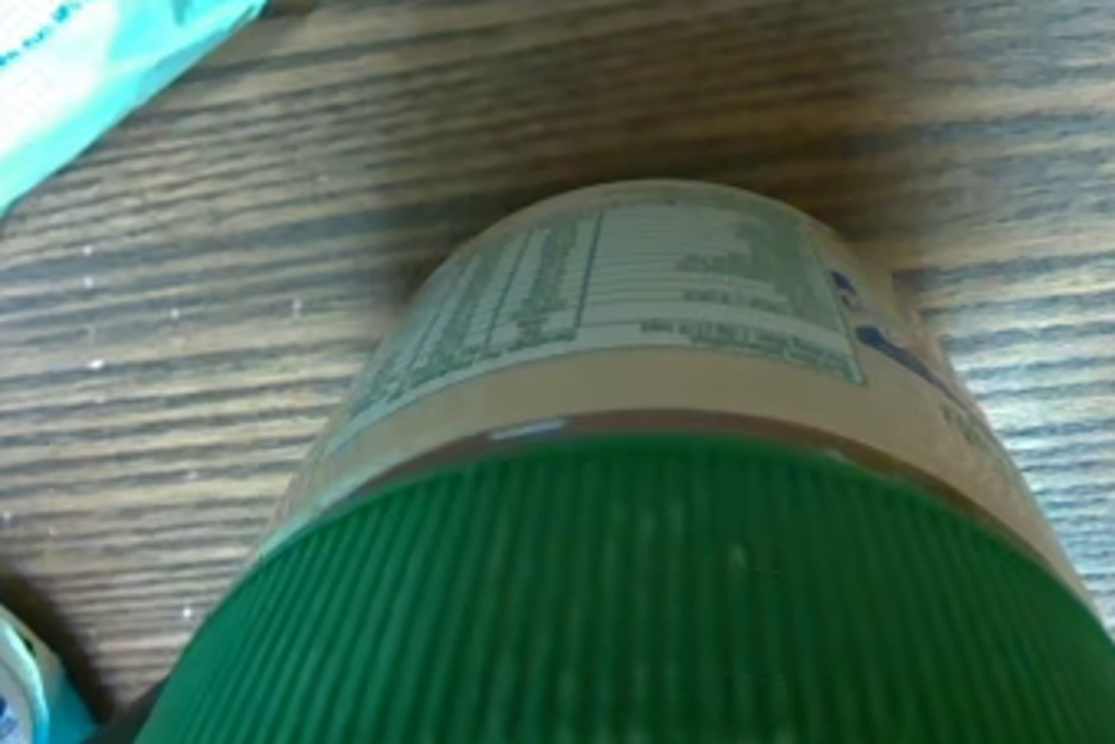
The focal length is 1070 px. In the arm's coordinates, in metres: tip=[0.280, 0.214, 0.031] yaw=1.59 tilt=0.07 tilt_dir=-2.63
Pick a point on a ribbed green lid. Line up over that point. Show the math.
Ribbed green lid: pixel (618, 680)
Going straight down, the gripper lands at: (684, 477)
Error right in the image ~ -0.001 m
Error up in the image ~ 0.031 m (measured in the arm's xy plane; from this camera angle, the point appears below the landing spot)
Image right, in the arm's axes = (cos(yaw), sin(yaw)) = (cos(1.59), sin(1.59)) = (-0.019, 1.000)
Image up, in the arm's axes = (-sin(yaw), cos(yaw)) = (-1.000, -0.019)
Move = error right * image right + error up * image up = -0.001 * (-0.019, 1.000) + 0.031 * (-1.000, -0.019) = (-0.031, -0.002) m
Target = tip + move = (0.280, 0.214) + (-0.031, -0.002) = (0.249, 0.212) m
Length of the move = sqrt((-0.031)**2 + (-0.002)**2) = 0.031 m
Lined up already (within 0.02 m)? 0.031 >= 0.02, so no
